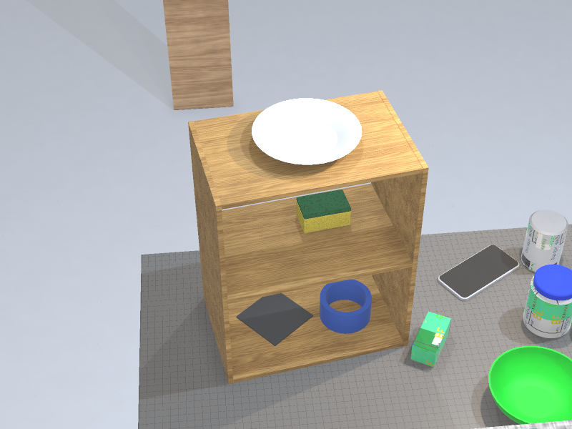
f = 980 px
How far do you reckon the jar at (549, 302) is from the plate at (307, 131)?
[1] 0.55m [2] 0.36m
1
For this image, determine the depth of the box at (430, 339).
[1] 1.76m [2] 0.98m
1
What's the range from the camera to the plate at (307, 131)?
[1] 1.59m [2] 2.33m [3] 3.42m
1
